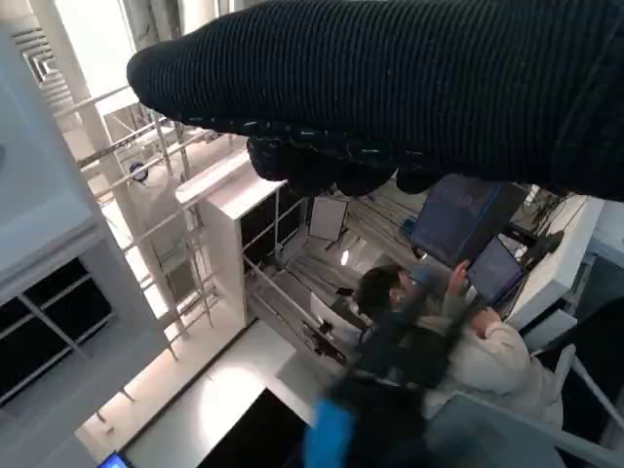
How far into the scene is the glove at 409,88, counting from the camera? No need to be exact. 58 mm.
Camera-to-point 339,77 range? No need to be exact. 61 mm.
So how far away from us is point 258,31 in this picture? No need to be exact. 66 mm.
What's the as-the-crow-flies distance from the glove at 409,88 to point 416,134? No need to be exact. 7 mm.
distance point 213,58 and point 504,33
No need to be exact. 47 mm.
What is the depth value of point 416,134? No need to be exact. 61 mm.
